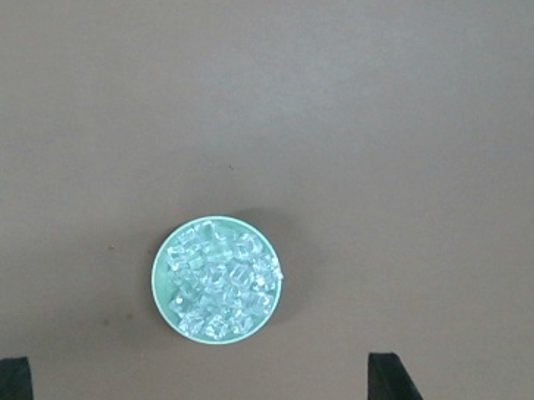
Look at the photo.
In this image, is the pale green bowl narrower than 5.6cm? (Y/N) N
